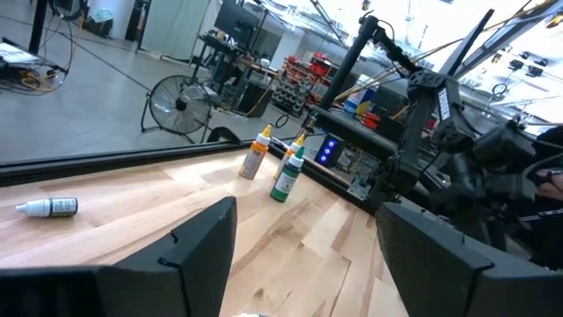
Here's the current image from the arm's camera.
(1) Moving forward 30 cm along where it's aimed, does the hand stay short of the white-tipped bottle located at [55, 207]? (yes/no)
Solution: no
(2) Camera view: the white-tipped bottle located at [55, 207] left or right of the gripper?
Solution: Left.
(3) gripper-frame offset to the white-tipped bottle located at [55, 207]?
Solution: Left by 25.1 cm / down by 9.2 cm / forward by 16.5 cm.
